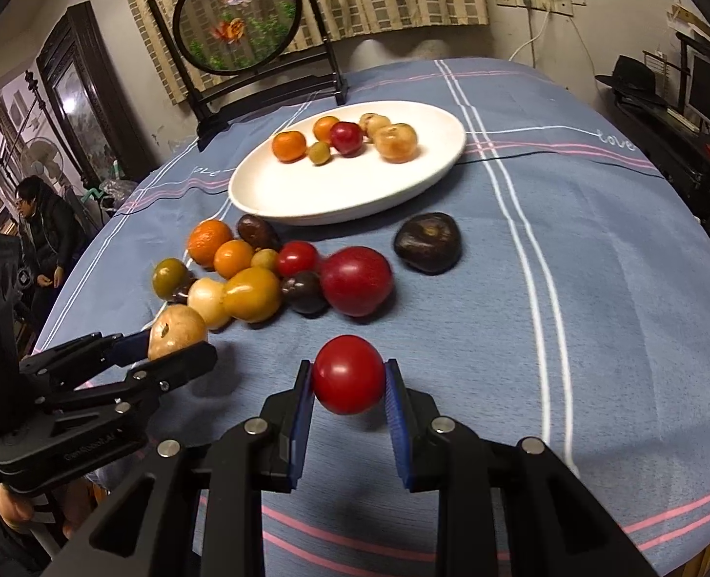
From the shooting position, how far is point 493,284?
0.569 ft

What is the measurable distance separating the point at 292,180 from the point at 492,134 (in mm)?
234

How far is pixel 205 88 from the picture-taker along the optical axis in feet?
3.33

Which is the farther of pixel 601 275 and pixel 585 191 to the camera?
pixel 585 191

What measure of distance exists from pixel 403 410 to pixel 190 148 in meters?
0.76

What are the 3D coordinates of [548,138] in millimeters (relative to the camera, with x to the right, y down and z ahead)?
(214, -167, 251)

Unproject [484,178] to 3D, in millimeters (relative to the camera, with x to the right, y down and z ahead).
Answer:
(117, -100, 240)

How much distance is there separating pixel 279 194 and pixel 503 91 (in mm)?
387

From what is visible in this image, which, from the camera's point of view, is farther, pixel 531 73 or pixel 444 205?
pixel 531 73

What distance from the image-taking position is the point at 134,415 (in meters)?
0.09

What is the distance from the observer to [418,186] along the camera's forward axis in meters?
0.21

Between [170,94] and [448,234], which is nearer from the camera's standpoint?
[448,234]

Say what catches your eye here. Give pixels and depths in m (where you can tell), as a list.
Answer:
- dark fruit (428,241): 0.186 m
- small red tomato (349,375): 0.106 m
- person (43,218)
- large red fruit (356,280): 0.162 m
- framed round screen (238,23)

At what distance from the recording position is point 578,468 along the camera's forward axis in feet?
0.31

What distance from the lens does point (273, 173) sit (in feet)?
1.10

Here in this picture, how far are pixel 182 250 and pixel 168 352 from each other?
18.9 cm

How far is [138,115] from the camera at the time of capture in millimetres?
1186

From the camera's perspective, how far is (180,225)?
1.077 ft
